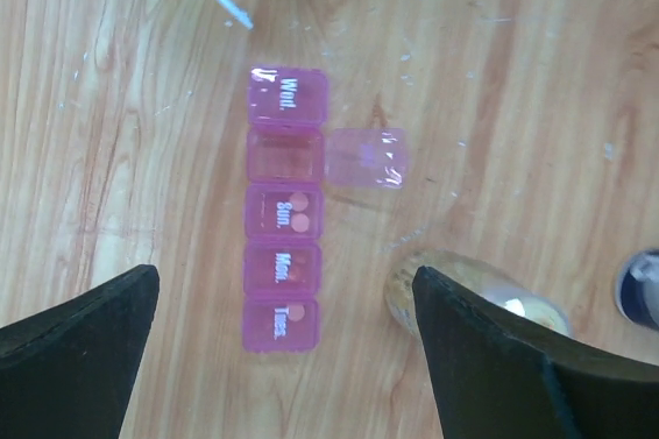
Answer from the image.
[INFO] required jaw opening for the pink pill box seen at column 277, row 326: 2.6 centimetres.
[INFO] the pink pill box seen at column 277, row 326 z-depth: 23.0 centimetres.
[INFO] the pink pill box seen at column 277, row 326 longest visible dimension: 3.9 centimetres.
